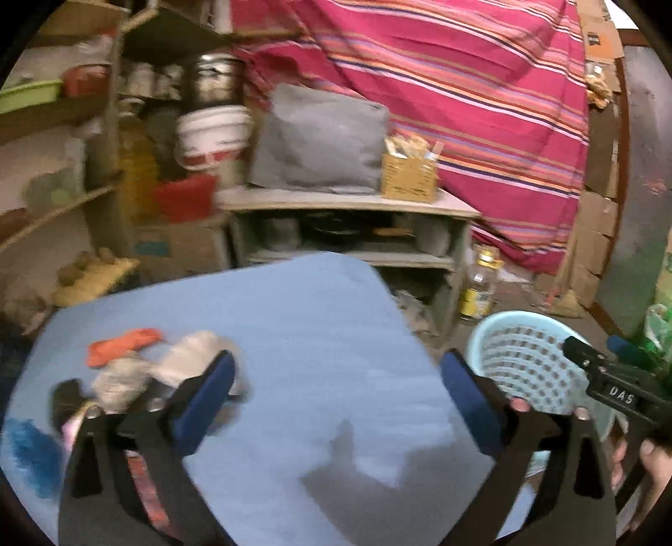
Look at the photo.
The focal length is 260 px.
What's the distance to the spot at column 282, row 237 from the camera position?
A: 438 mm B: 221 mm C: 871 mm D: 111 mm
C
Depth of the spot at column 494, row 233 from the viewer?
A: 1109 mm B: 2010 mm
A
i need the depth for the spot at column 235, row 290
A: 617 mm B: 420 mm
B
